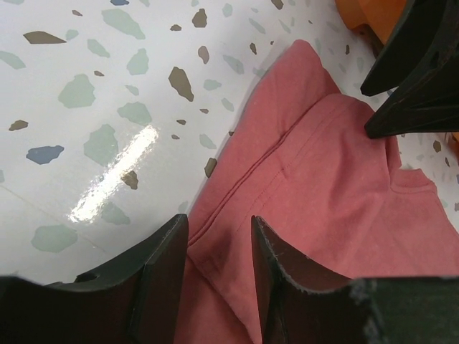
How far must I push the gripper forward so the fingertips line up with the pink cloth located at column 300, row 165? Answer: 6.4 centimetres
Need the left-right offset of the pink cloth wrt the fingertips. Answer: Right 5.8 centimetres
